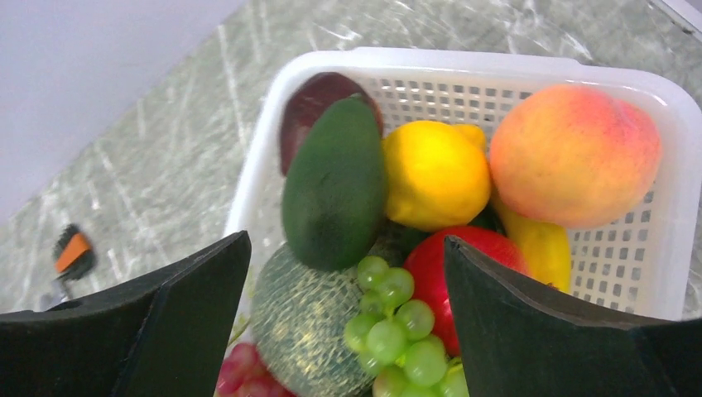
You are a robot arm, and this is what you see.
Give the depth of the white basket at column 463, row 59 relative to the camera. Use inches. I'd estimate 8.9 in.
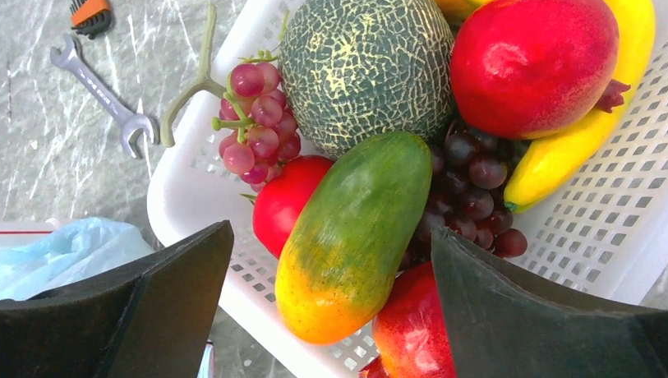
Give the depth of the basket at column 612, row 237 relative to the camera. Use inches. I'd estimate 6.7 in.
